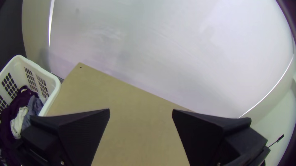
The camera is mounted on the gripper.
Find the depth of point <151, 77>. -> That's 57.2 centimeters.
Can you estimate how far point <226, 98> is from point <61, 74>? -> About 127.2 centimeters.
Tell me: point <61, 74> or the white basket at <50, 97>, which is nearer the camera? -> The white basket at <50, 97> sits closer.
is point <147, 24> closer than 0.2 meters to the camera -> no
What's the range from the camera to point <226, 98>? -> It's 59.8 centimeters away.
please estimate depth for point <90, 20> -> Maybe 38.3 centimeters.
